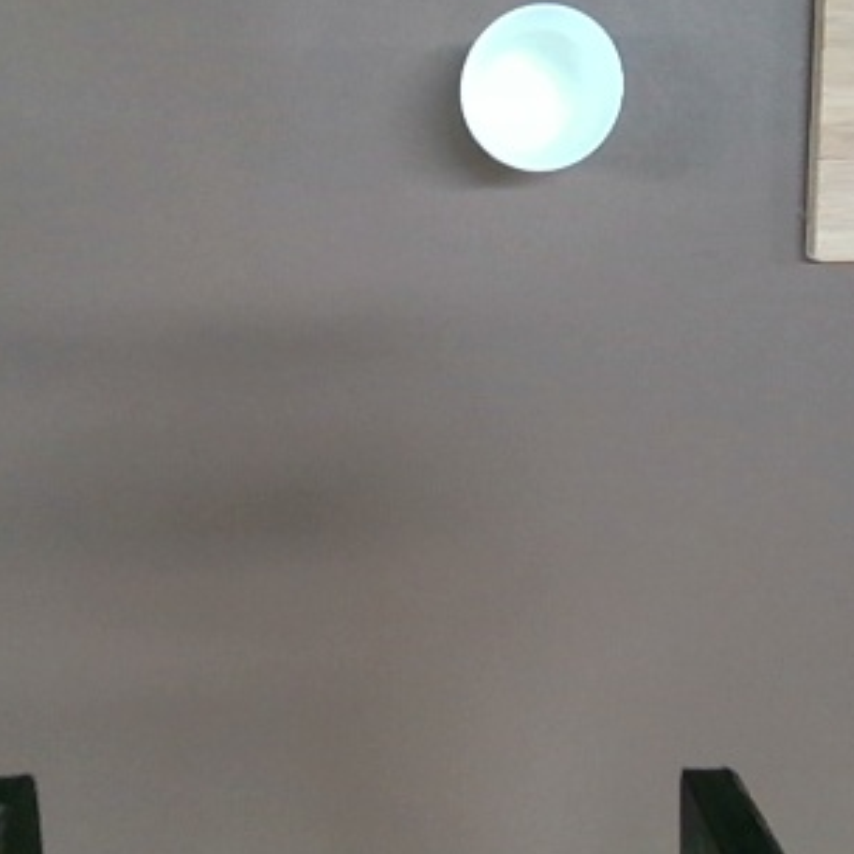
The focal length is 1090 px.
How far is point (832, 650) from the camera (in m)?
0.64
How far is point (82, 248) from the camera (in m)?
0.61
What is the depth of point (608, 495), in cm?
62.7
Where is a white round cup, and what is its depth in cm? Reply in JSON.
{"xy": [546, 71], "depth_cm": 54.1}
